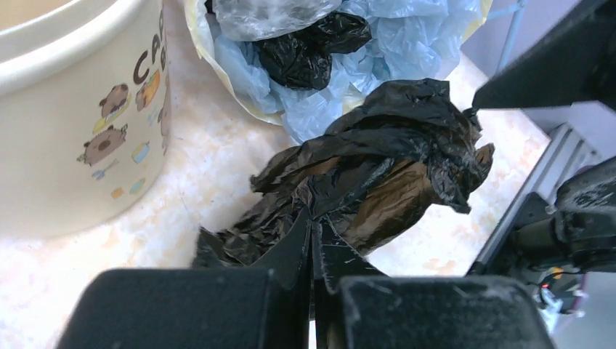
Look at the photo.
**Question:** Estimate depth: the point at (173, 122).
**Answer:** Around 368mm.

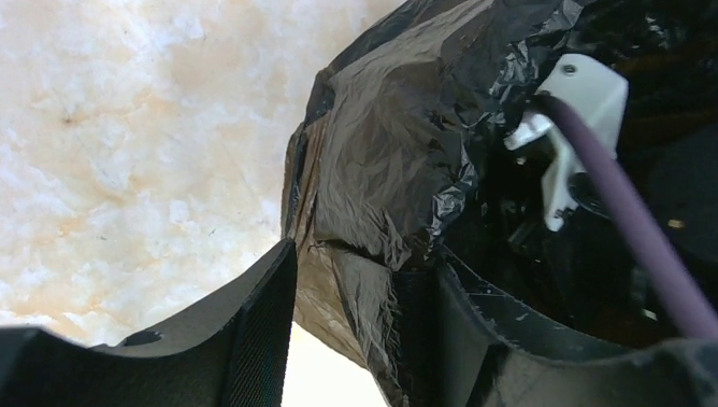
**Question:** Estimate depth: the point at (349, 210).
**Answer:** Around 144mm.

